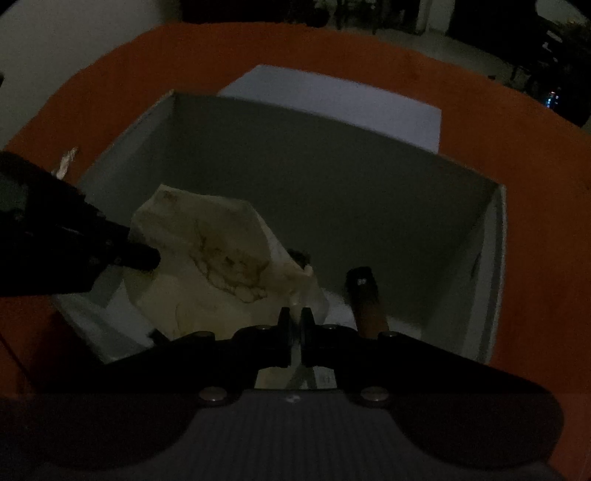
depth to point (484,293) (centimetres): 15
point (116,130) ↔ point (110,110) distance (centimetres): 12
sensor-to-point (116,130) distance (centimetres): 44
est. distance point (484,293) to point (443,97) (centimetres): 49
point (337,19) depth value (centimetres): 188
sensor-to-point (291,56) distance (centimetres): 53
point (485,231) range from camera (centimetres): 18
